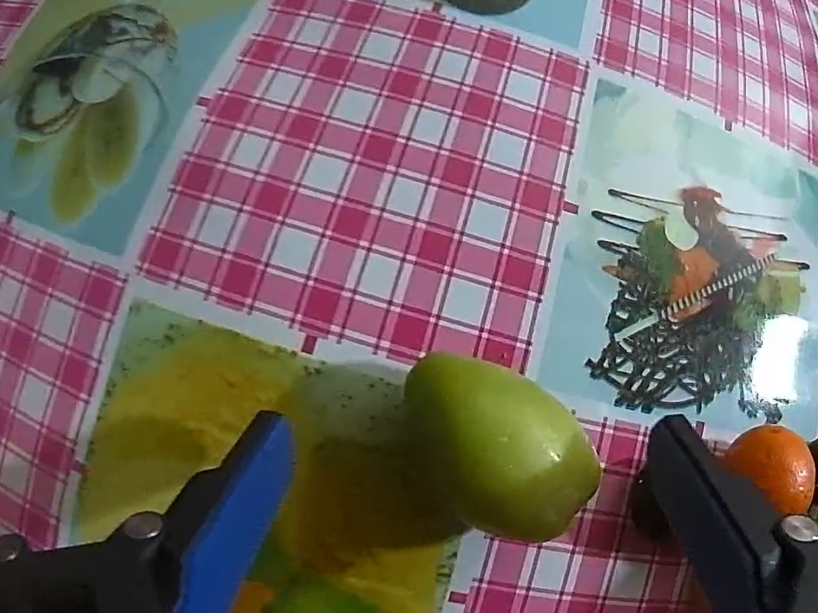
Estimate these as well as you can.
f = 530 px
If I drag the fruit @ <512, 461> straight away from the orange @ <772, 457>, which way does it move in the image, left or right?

Left

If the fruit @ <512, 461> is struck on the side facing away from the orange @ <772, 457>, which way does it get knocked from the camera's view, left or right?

Right

